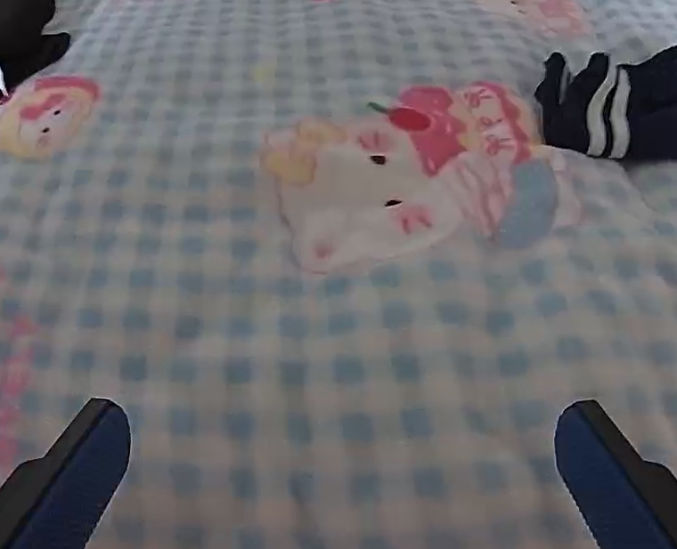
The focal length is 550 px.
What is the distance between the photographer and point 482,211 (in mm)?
344

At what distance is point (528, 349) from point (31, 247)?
31.2 cm

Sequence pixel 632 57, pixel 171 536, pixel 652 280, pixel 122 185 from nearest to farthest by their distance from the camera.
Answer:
pixel 171 536
pixel 652 280
pixel 122 185
pixel 632 57

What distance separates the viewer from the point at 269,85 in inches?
17.27

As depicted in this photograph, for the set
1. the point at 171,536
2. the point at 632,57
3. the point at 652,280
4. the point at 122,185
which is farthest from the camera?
the point at 632,57

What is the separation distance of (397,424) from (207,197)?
0.197 m

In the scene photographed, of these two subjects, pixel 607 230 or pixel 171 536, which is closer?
pixel 171 536

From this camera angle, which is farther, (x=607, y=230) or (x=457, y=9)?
(x=457, y=9)

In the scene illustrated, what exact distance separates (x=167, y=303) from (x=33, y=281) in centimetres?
9.6

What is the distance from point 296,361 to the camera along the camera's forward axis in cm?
28.1

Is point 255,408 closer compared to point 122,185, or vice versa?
point 255,408

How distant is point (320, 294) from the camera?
308 millimetres

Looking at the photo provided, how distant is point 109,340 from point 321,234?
5.54 inches

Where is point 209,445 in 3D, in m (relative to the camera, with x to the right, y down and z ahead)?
(-0.062, 0.083, 0.253)

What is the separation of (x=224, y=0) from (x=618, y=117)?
42.7cm

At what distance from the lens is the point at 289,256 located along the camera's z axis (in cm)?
32.7

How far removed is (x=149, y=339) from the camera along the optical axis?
29.0 cm

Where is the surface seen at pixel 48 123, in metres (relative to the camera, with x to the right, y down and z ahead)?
(-0.249, -0.128, 0.415)

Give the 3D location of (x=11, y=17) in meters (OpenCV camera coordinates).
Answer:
(-0.331, -0.257, 0.443)

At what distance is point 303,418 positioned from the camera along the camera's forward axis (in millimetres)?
260

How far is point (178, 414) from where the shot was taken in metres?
0.263

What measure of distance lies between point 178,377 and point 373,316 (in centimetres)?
10.8

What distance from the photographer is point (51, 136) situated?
40.3 cm
